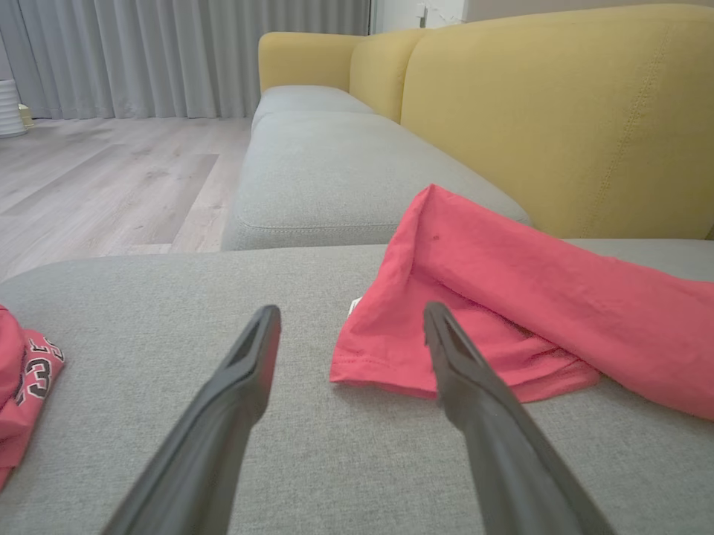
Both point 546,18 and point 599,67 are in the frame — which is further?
point 546,18

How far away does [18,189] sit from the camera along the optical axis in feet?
5.250

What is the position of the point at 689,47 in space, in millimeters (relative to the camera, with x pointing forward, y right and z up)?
(509, 473, 315)

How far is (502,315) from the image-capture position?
27.1 centimetres

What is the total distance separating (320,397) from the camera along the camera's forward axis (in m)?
0.230

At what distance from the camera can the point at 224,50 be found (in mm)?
3215

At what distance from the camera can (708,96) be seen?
531mm

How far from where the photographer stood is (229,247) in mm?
599

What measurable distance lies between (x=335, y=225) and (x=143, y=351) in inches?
14.69

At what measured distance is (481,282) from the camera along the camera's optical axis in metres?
0.281

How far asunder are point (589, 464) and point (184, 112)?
12.927ft

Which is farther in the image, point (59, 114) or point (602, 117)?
point (59, 114)

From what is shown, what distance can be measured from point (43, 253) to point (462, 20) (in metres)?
1.904

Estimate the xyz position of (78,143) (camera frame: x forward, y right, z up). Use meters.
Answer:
(2.365, -1.862, 0.831)

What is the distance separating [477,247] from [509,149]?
24.52 inches

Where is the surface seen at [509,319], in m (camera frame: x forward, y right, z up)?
(0.272, 0.114, -0.040)

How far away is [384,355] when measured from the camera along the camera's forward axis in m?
0.237

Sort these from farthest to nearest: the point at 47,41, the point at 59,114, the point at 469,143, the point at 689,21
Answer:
the point at 59,114 → the point at 47,41 → the point at 469,143 → the point at 689,21

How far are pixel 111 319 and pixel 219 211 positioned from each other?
1268 millimetres

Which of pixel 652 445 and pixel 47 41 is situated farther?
pixel 47 41

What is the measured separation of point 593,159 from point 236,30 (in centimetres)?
349.1

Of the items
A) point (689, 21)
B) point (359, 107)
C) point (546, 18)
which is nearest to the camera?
point (689, 21)

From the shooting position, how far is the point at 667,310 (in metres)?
0.233
